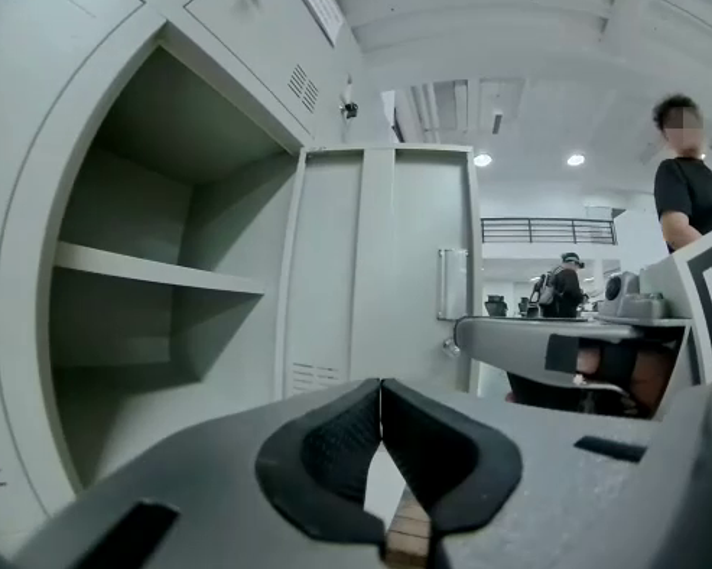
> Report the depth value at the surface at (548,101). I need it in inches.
104.0 in
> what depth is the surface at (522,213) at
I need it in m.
5.092 m
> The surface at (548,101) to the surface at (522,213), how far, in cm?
313.4 cm
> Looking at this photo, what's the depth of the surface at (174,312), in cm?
43.3 cm
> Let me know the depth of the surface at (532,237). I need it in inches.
197.6 in
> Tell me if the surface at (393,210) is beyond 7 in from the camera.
Yes
